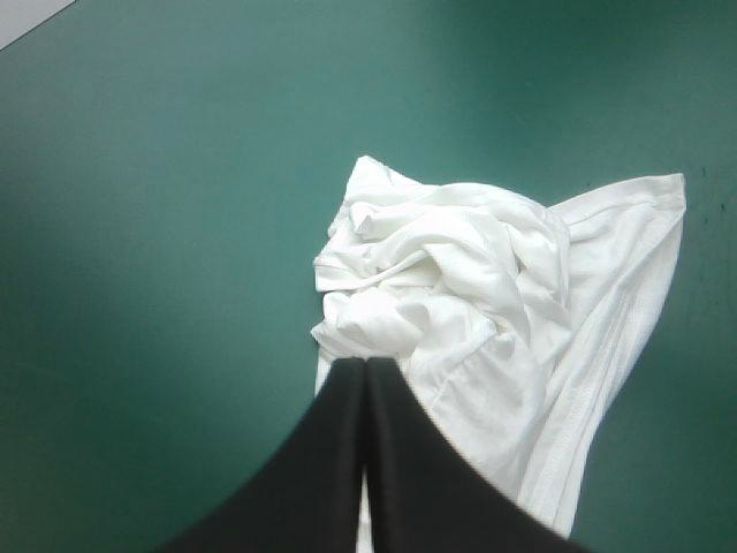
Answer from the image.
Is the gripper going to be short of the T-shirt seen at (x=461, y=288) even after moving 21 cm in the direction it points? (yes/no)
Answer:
yes
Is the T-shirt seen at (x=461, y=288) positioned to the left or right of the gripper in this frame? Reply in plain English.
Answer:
Aligning the TCP with the T-shirt seen at (x=461, y=288) requires a shift to the right.
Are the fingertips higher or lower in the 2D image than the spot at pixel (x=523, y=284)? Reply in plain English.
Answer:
The fingertips are lower in the 2D image.
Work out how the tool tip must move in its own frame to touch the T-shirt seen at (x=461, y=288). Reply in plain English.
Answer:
The hand-frame displacement from the fingertips to the T-shirt seen at (x=461, y=288) is 7.1 cm to the right, 10.1 cm down and 27.2 cm forward.
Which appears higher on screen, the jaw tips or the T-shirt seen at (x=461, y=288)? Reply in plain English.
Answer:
The T-shirt seen at (x=461, y=288) is higher in the image.
